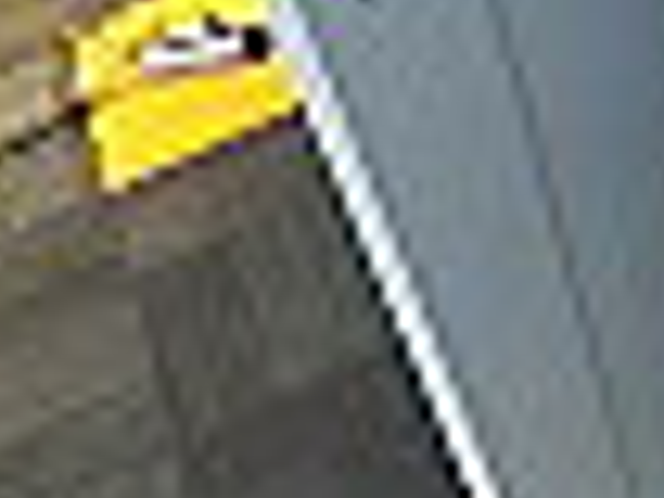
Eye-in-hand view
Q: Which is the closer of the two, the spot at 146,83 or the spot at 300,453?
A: The spot at 300,453
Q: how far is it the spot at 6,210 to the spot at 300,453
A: 0.86 meters
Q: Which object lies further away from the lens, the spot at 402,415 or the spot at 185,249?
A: The spot at 185,249
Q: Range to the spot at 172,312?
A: 1.72 meters
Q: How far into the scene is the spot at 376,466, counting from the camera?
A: 1.38 meters
